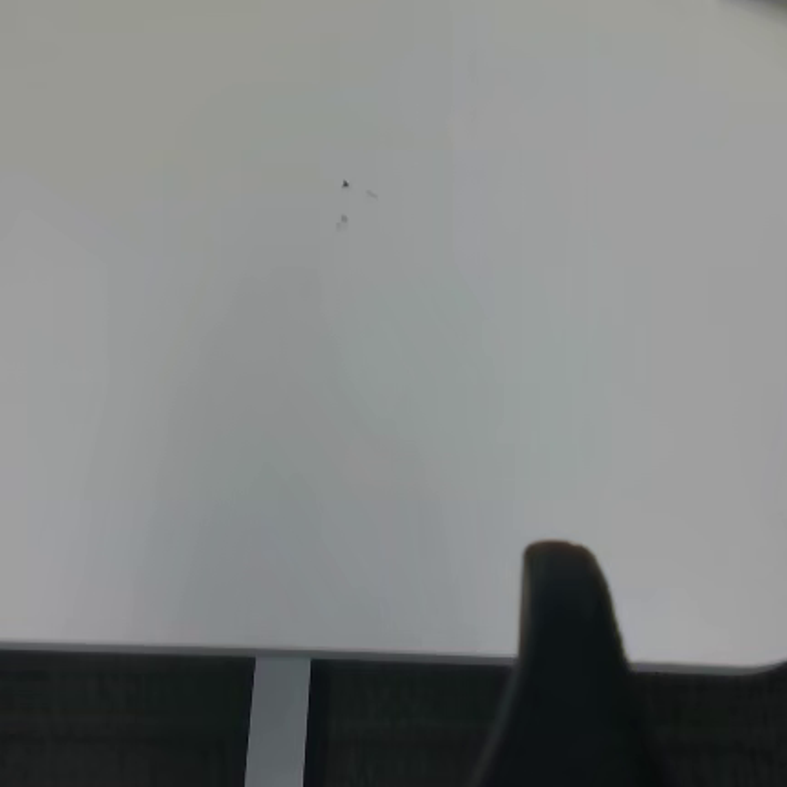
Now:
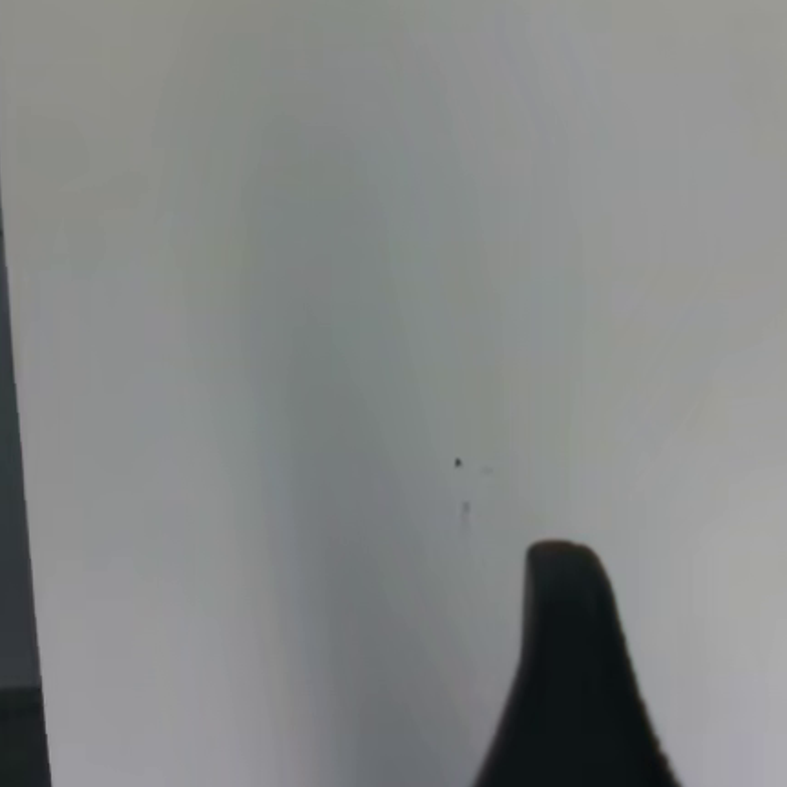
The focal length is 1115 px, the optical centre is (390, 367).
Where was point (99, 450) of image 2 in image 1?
[15, 119]
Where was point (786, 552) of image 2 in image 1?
[620, 315]
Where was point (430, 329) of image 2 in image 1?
[353, 88]
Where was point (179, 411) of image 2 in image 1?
[102, 104]
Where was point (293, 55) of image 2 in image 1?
out of view
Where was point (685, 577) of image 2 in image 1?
[527, 319]
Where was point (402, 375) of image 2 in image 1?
[318, 117]
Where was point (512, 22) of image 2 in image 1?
out of view
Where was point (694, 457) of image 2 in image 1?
[560, 228]
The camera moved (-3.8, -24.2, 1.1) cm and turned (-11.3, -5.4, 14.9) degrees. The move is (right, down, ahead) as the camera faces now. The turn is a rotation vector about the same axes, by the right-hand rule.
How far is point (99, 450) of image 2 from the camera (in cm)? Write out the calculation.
Match in image 1: (15, 119)
Lens distortion: small
With the camera's turn undone = (15, 119) rotated by (11.3, 5.4, -14.9) degrees = (30, -14)
Parallax in y = -14 − 450 = -464 px
Pixels from centre = -14 − 367 = -381 px
Depth = (focal length × move down − pixels from centre × move ahead) ÷ parallax = (1115 × (-24.2) − (-381) × 1.1) ÷ (-464) = (-26983 − (-419.1)) ÷ (-464) = -26563.9 ÷ (-464) = 57.2 cm
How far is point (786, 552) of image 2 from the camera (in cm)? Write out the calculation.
Match in image 1: (620, 315)
Lens distortion: small
With the camera's turn undone = (620, 315) rotated by (11.3, 5.4, -14.9) degrees = (689, 12)
Parallax in y = 12 − 552 = -540 px
Pixels from centre = 12 − 367 = -355 px
Depth = (focal length × move down − pixels from centre × move ahead) ÷ parallax = (1115 × (-24.2) − (-355) × 1.1) ÷ (-540) = (-26983 − (-390.5)) ÷ (-540) = -26592.5 ÷ (-540) = 49.2 cm
